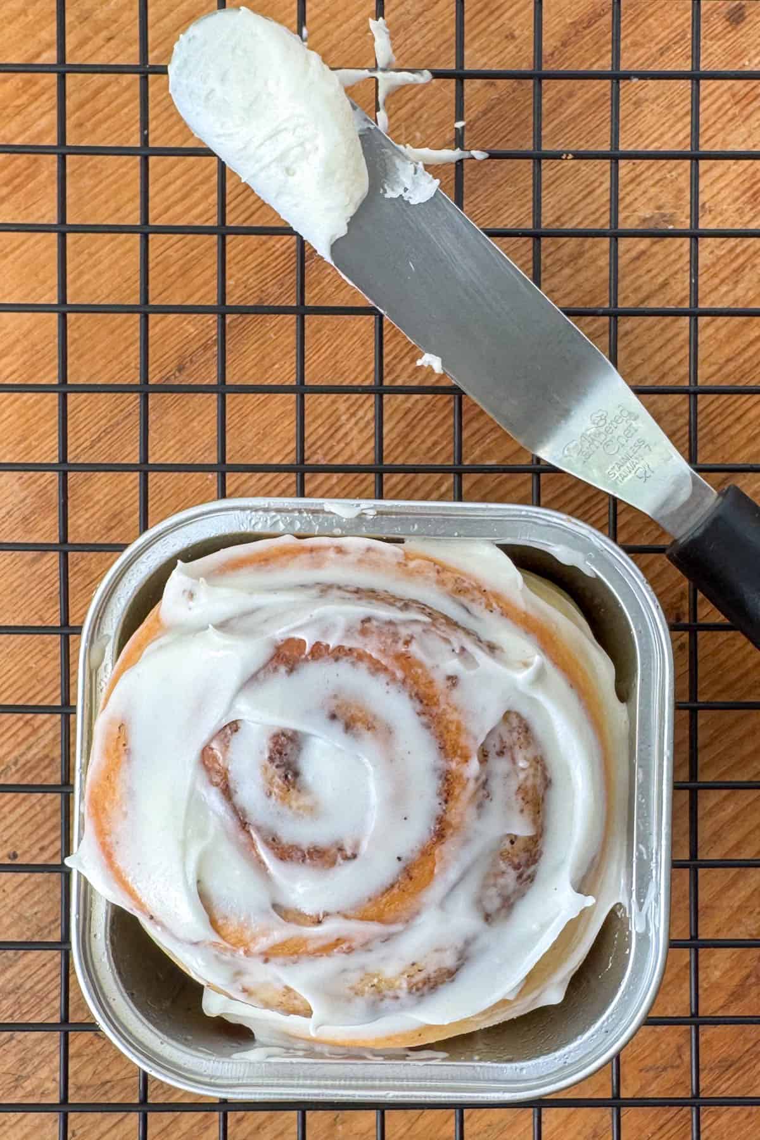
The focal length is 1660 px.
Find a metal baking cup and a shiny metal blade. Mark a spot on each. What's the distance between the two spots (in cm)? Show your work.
Metal baking cup: at (477, 1056), depth ≈ 29.6 cm
Shiny metal blade: at (510, 343), depth ≈ 29.9 cm
Difference in the image plane ≈ 12.8 cm
Depth difference = 29.9 − 29.6 = 0.3 cm
Straight-line distance = √(difference in the image plane² + depth difference²) = √(12.8² + 0.3²) = 12.8 cm
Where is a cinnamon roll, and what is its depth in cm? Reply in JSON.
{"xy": [363, 788], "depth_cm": 26.6}
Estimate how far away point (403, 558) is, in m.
0.285
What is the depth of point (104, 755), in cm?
27.7
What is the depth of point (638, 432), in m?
0.297
